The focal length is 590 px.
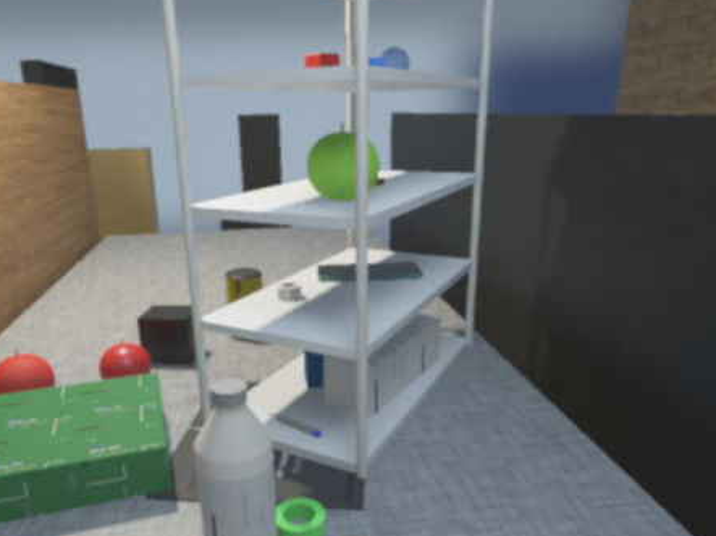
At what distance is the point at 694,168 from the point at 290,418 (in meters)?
0.556

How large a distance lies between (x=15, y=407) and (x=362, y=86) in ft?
1.831

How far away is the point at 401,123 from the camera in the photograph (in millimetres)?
1931

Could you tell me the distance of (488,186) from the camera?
126.8cm

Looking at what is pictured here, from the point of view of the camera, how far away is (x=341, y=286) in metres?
0.841

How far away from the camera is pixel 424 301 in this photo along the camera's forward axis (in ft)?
2.559

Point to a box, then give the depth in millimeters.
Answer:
(385, 367), 770 millimeters

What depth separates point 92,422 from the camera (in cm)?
65.3

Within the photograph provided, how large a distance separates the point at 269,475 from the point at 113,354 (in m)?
0.435

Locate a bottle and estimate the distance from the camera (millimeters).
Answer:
[236, 486], 476 millimeters

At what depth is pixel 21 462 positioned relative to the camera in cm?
57.3

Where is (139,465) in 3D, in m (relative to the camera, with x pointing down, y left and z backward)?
(0.210, 0.232, -0.600)

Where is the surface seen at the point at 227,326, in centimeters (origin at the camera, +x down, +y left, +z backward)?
(7.0, 15.6, -68.8)

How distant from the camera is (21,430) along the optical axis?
0.634 m

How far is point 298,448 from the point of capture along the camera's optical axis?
26.95 inches
